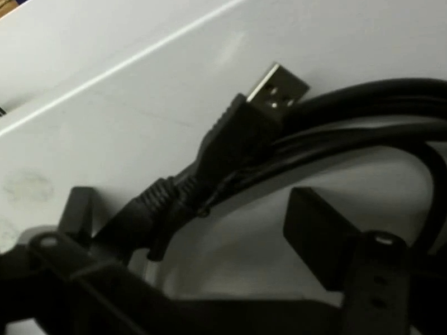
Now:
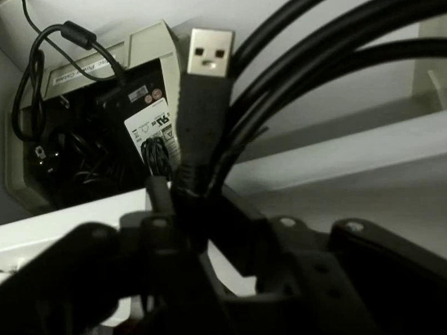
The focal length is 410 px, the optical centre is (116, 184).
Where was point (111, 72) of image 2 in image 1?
hidden
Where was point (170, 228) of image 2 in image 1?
on the gripper
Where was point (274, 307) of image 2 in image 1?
on the gripper
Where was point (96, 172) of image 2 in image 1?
out of view
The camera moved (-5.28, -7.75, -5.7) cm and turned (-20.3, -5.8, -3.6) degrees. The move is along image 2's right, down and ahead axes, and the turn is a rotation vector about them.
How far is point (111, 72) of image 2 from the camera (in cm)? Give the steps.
Match in image 1: hidden, so can't triangulate
Estimated depth ≈ 41.8 cm
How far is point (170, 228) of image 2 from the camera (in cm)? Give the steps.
Match in image 1: it moves with the camera, so can't triangulate
Estimated depth ≈ 11.9 cm
